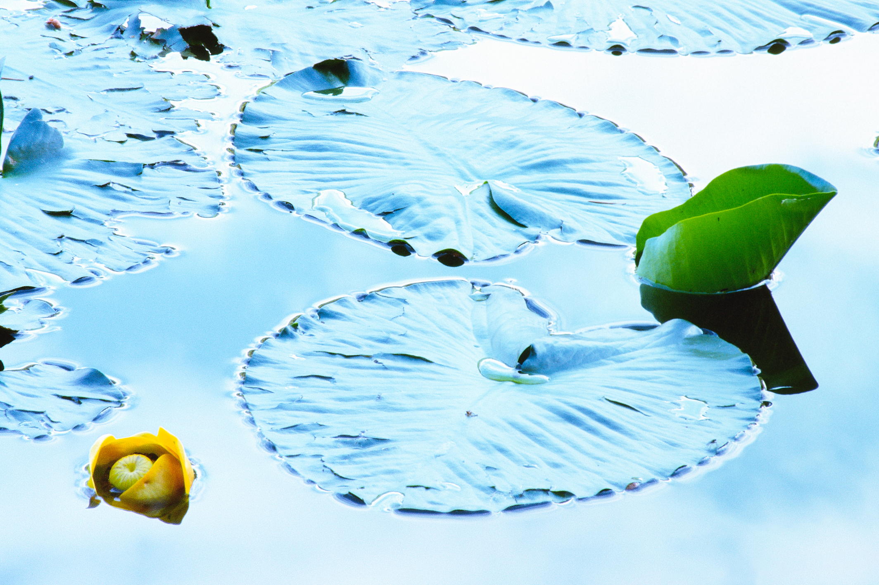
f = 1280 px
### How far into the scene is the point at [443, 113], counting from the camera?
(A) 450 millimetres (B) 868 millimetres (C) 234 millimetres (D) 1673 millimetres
B

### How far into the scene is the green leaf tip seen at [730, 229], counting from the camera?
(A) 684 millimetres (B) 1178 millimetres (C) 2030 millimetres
A

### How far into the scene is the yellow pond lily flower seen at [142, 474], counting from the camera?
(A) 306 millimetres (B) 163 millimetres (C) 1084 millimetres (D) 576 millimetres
D

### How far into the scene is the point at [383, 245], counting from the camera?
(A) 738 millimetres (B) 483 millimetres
A

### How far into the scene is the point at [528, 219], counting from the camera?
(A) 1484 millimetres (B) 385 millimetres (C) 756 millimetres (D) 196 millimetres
C

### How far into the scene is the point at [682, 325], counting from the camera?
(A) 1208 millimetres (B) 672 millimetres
B

